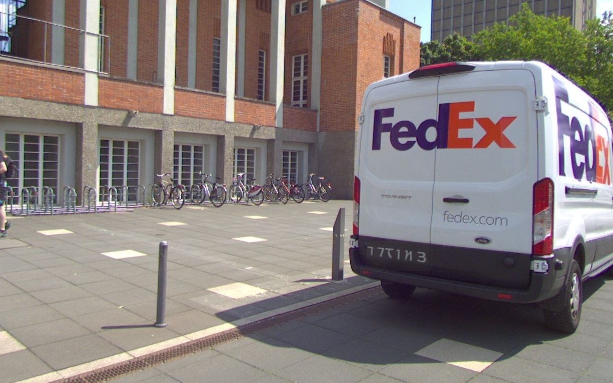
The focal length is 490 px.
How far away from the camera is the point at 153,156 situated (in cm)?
1708

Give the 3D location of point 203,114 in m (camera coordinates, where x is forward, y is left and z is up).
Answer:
(18.16, 3.91, 2.80)

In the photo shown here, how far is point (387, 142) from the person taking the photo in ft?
17.2

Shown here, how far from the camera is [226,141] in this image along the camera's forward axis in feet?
62.9

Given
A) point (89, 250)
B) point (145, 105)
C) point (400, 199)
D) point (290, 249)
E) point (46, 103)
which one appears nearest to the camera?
point (400, 199)

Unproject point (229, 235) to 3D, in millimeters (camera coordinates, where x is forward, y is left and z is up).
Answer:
(10390, 1658, -915)

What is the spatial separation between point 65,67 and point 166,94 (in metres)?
3.68

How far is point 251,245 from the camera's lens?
9.30 m

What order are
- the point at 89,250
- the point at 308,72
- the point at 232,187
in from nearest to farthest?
1. the point at 89,250
2. the point at 232,187
3. the point at 308,72

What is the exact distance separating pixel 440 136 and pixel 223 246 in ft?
17.7

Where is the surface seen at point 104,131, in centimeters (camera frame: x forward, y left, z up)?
(1556, 670, 193)

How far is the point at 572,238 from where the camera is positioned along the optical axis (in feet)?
15.9

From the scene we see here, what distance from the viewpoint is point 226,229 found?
11272mm

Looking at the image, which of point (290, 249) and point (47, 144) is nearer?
point (290, 249)

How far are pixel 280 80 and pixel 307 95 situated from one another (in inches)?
119

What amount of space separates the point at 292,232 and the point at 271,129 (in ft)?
34.5

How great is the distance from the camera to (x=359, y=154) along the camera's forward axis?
5.48 metres

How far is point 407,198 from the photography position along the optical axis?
506 cm

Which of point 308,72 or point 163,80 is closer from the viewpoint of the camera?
point 163,80

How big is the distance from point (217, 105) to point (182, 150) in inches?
129

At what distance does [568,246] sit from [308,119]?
18654 mm

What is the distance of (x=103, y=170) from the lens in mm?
15988

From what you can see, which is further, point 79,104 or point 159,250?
point 79,104
